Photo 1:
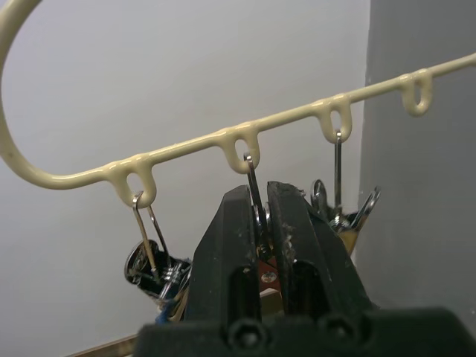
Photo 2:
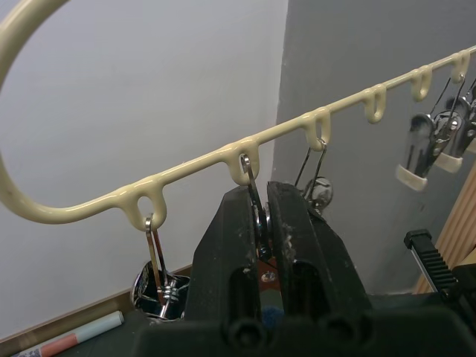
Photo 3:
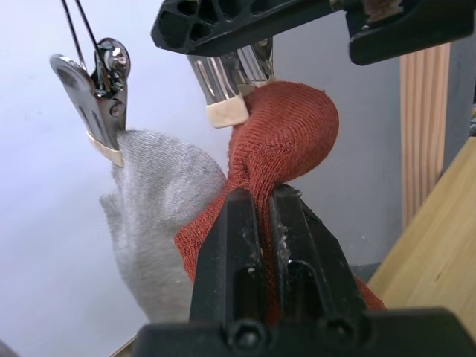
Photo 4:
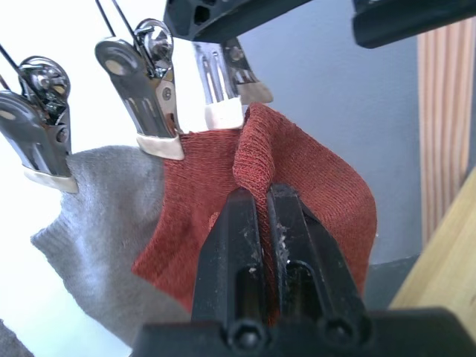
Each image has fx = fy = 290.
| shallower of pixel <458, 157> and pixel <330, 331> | pixel <330, 331> |
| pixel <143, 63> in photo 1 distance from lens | 0.594 metres |
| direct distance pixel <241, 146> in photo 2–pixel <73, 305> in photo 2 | 0.989 metres |
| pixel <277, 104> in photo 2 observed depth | 0.838 metres |
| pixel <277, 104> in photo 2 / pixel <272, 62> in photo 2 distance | 0.120 metres |
